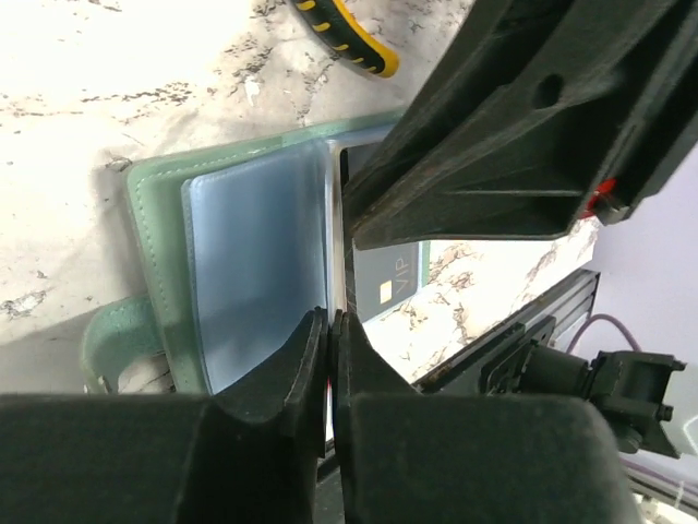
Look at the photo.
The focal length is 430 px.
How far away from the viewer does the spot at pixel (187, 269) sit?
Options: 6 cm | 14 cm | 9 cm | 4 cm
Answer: 14 cm
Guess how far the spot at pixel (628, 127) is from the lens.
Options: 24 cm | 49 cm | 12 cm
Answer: 12 cm
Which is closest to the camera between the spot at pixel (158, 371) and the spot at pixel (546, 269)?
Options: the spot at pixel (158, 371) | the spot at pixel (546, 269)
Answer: the spot at pixel (158, 371)
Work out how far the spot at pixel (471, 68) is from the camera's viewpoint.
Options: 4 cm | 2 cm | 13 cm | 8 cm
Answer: 13 cm
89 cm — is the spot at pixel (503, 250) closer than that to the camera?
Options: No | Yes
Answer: Yes
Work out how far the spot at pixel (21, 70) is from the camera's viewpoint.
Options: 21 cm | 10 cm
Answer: 10 cm
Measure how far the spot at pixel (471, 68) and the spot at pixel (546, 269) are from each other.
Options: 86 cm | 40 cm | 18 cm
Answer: 40 cm
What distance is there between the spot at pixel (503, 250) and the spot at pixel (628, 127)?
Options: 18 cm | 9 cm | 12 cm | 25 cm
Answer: 25 cm
